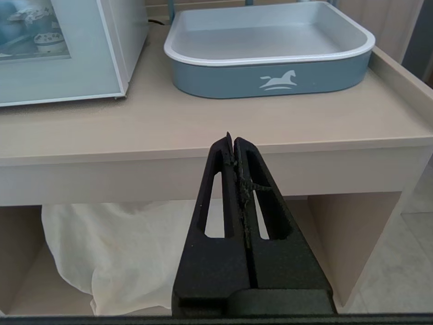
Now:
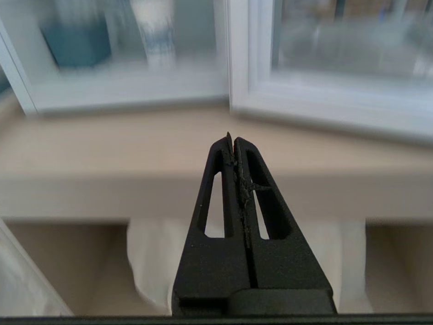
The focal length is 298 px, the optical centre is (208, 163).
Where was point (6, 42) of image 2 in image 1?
out of view
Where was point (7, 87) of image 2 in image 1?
out of view
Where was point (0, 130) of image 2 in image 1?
out of view
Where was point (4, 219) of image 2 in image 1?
out of view
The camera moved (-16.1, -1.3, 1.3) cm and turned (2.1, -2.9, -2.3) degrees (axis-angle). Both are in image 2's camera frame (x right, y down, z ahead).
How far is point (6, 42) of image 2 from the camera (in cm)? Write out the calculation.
Same point in image 1: out of view, so can't triangulate
Depth: about 44.0 cm
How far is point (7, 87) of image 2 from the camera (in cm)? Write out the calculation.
Same point in image 1: out of view, so can't triangulate
Depth: about 56.5 cm
